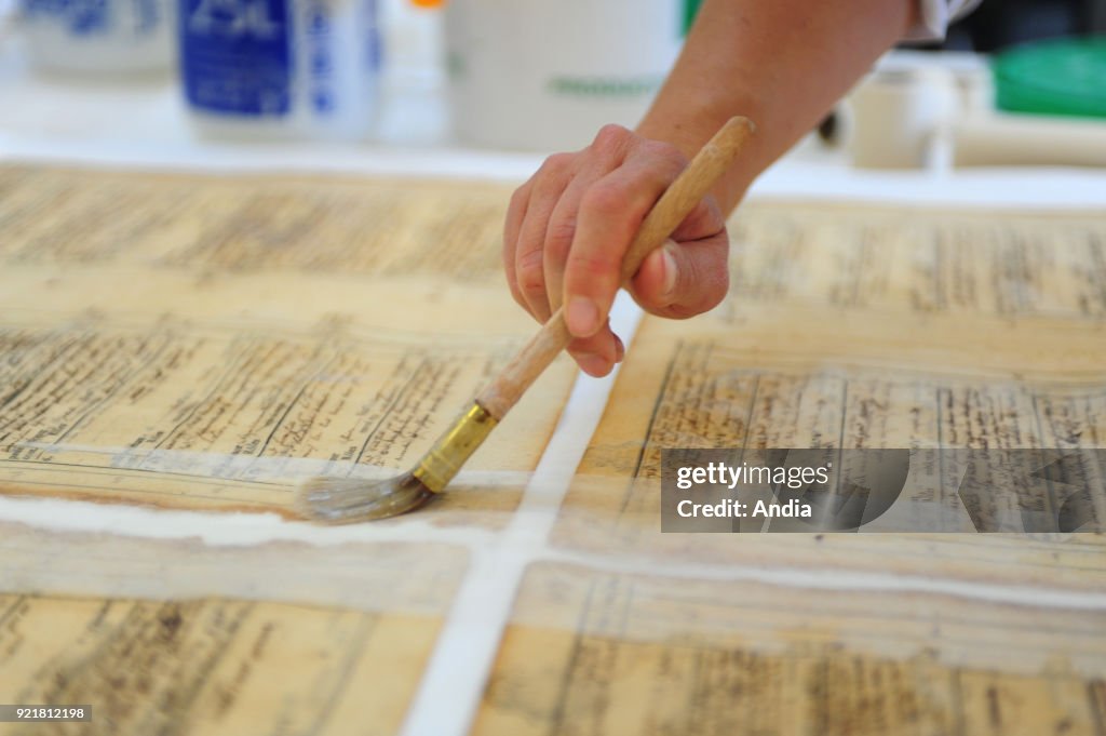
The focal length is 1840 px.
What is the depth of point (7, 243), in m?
0.922
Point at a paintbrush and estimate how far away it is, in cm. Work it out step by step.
Location: (520, 366)
Opposite edges: (334, 522), (752, 131)
Size in pixels = sqrt((752 - 334)^2 + (522 - 131)^2) = 572 px
Real size: about 20.7 cm
Depth = focal length * real size / size in pixels = 1840 * 20.7 / 572 = 66.6 cm
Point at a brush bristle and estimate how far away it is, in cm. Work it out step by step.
Location: (361, 498)
Opposite edges: (296, 503), (434, 494)
Size in pixels = sqrt((434 - 296)^2 + (503 - 494)^2) = 138 px
Real size: about 5.1 cm
Depth = focal length * real size / size in pixels = 1840 * 5.1 / 138 = 68.0 cm
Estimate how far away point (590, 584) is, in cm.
63.1
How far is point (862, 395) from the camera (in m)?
0.759
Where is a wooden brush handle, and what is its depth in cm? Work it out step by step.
Location: (632, 262)
Opposite edges: (488, 412), (749, 120)
Size in pixels = sqrt((749 - 488)^2 + (412 - 120)^2) = 392 px
Real size: about 14.0 cm
Depth = focal length * real size / size in pixels = 1840 * 14.0 / 392 = 65.7 cm
